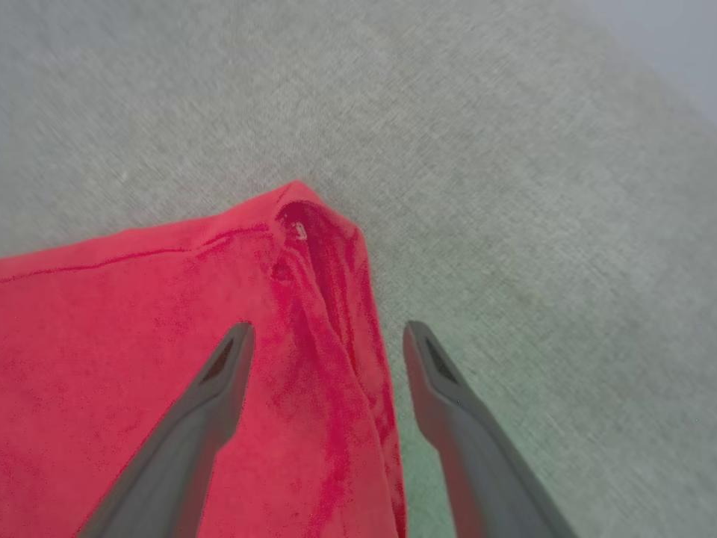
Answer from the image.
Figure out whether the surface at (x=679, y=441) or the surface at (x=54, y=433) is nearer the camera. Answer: The surface at (x=54, y=433).
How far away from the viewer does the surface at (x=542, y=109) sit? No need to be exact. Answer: 183 mm.
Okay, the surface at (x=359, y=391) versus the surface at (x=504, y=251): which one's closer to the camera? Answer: The surface at (x=359, y=391).
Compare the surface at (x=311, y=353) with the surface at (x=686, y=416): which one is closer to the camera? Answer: The surface at (x=311, y=353).
